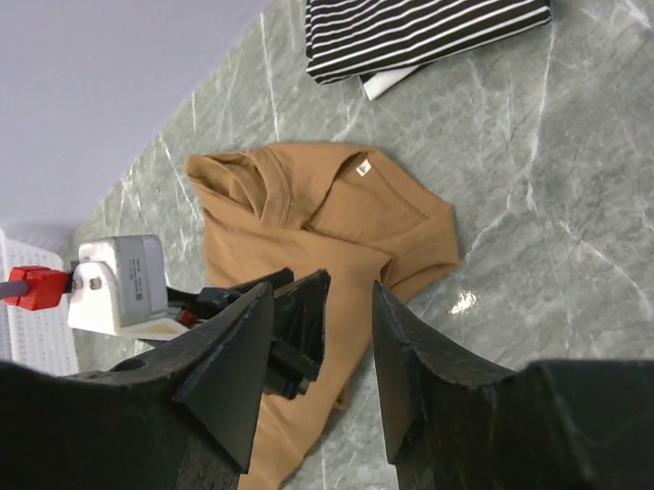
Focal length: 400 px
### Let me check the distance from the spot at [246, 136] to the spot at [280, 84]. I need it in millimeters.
approximately 76 millimeters

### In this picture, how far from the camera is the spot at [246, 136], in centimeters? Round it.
approximately 50 centimeters

